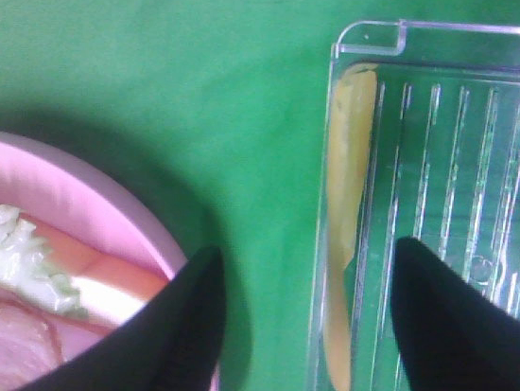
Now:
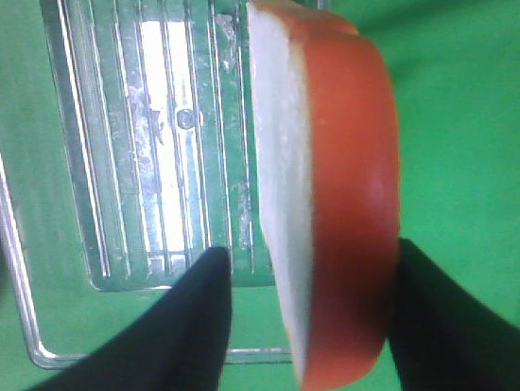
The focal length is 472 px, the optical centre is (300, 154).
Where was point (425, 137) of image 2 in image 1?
out of view
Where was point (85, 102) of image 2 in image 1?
[372, 237]
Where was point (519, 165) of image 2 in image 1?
out of view
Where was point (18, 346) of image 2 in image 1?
out of view
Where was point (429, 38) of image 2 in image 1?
out of view
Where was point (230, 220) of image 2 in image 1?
hidden
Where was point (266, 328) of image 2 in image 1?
out of view
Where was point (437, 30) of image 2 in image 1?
out of view
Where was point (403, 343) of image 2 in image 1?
on the gripper
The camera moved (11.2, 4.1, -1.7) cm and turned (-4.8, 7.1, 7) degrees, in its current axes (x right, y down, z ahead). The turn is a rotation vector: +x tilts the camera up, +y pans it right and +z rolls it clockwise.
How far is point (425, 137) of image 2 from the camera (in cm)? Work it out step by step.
Same point in image 1: out of view, so can't triangulate
Estimated depth ≈ 23.8 cm
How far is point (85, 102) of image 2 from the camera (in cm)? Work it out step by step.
Same point in image 1: (372, 237)
Lens distortion: small
With the camera's turn undone = (372, 237) rotated by (4.8, -7.1, -7) degrees = (320, 190)
Disparity in x = 320 - 85 = 235 px
Pixels from centre = 320 - 300 = 20 px
Depth = (focal length * move right - pixels from centre * move ahead) / disparity = (472 * 11.2 - 20 * (-1.7)) / 235 = (5286.4 - (-34)) / 235 = 5320.4 / 235 = 22.6 cm
